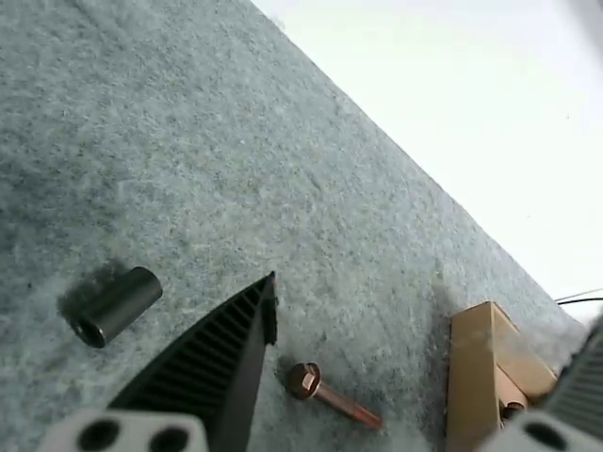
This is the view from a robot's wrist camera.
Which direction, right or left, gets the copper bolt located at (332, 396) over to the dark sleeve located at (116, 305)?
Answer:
left
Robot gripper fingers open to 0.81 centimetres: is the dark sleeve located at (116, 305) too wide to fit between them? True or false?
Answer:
true
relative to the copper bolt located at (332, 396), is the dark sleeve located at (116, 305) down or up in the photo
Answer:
up
